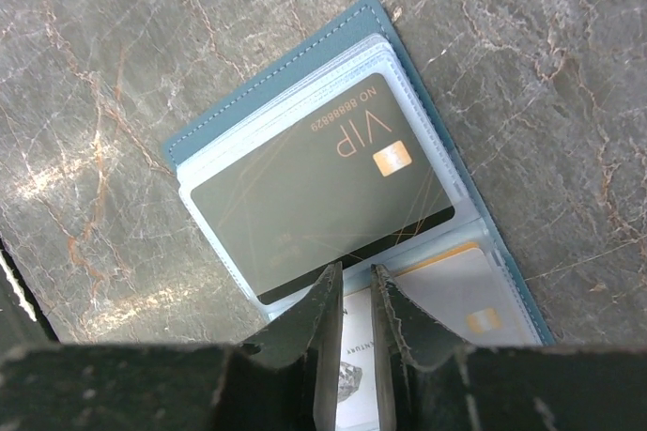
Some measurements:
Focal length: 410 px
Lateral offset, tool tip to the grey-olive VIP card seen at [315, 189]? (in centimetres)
Left: 1.4 centimetres.
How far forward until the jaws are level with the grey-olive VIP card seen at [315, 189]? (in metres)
0.020 metres.
